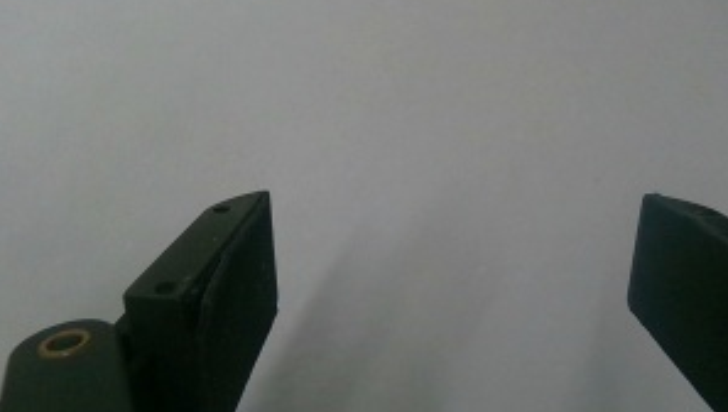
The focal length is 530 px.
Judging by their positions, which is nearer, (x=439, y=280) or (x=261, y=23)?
(x=439, y=280)

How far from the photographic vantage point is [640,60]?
182 millimetres

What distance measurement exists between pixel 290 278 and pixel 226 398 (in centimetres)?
6.2

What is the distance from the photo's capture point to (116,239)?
0.454 ft

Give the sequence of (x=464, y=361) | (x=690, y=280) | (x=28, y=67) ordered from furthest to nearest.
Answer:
(x=28, y=67), (x=464, y=361), (x=690, y=280)

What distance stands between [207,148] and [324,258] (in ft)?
0.15

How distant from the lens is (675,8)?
195 mm

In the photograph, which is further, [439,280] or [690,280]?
[439,280]

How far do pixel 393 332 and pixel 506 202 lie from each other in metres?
0.05

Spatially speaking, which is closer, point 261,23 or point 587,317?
point 587,317

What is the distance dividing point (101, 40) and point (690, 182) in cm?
18.6

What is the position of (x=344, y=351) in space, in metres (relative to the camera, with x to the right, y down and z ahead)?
(-0.005, 0.036, 0.130)

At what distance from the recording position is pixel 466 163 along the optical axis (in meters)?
0.16

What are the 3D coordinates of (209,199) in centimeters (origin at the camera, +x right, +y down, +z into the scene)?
(-4.1, -0.2, 14.5)

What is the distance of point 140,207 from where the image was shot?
14.3 centimetres

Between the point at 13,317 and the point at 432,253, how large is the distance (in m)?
0.10

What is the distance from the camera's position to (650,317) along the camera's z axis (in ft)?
0.30

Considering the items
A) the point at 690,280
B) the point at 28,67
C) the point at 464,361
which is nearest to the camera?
the point at 690,280

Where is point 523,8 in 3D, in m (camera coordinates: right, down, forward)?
(0.057, -0.070, 0.187)

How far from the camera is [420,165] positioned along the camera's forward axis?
0.15m

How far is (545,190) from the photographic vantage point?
15.5 cm

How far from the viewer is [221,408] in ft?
0.24

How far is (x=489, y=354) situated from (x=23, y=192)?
127 millimetres
